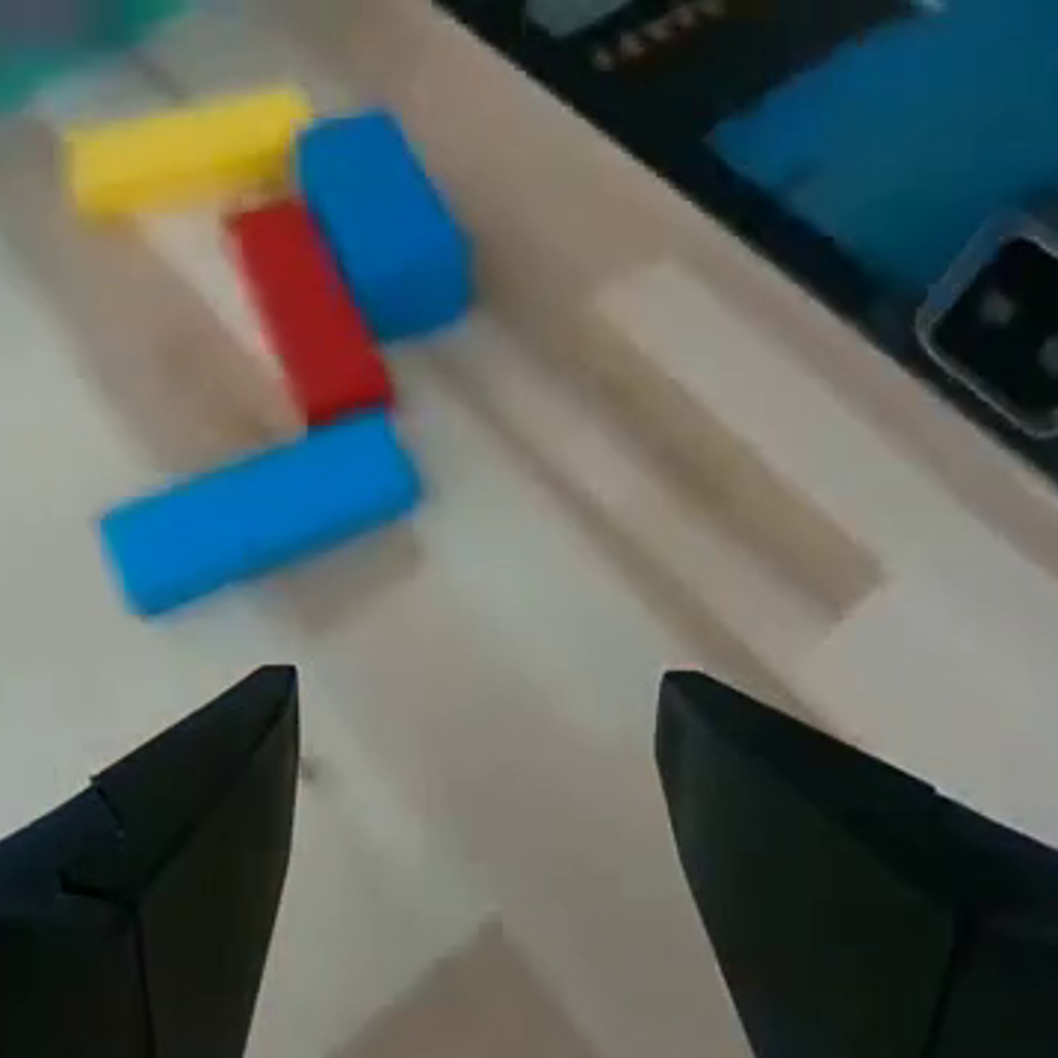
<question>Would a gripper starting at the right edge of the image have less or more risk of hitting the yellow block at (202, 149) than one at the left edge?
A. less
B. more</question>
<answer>A.</answer>
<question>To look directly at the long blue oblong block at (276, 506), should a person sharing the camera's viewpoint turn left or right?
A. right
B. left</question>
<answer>B.</answer>
